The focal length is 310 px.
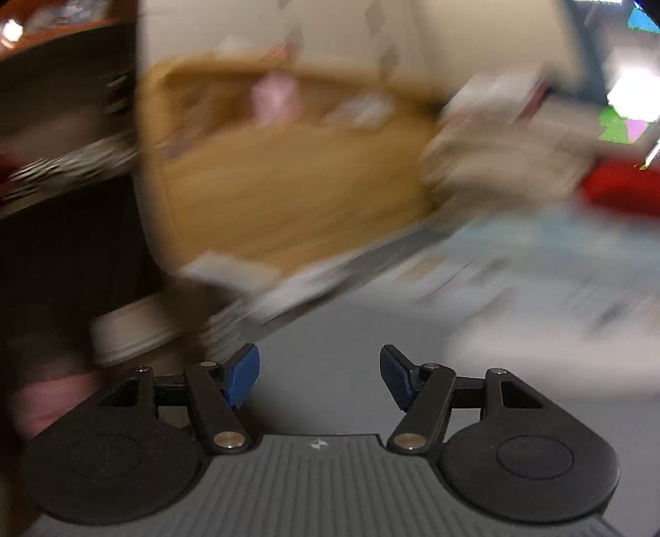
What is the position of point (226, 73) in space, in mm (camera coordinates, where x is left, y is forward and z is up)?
(248, 642, 528)

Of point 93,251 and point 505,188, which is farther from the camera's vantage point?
point 505,188

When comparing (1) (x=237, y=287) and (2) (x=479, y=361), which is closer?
(2) (x=479, y=361)

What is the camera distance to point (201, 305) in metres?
0.648

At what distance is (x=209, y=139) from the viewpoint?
62.4cm

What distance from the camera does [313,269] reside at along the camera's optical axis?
816 mm

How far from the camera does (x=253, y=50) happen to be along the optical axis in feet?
2.585

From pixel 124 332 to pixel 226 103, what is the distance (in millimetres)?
637

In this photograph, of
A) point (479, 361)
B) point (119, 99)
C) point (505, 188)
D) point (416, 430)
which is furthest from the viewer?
point (505, 188)

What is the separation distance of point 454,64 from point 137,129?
1522 mm

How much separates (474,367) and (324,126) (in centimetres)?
74.3

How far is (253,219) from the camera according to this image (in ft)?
2.302

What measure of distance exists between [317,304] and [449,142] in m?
0.845

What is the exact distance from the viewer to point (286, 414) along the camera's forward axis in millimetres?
362

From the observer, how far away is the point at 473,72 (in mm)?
1171

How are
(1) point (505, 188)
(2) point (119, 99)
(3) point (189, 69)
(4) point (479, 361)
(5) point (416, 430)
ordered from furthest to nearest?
(1) point (505, 188) → (2) point (119, 99) → (3) point (189, 69) → (4) point (479, 361) → (5) point (416, 430)

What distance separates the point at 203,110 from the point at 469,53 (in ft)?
4.562

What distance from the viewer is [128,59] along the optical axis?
0.655m

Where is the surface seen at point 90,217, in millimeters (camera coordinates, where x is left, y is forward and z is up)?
(613, 635, 157)

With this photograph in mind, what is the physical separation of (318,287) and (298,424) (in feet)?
1.324

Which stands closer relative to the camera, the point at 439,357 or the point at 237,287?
the point at 439,357

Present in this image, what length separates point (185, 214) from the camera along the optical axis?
602mm

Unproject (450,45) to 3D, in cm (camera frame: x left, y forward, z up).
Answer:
(-69.1, 118.8, 123.9)
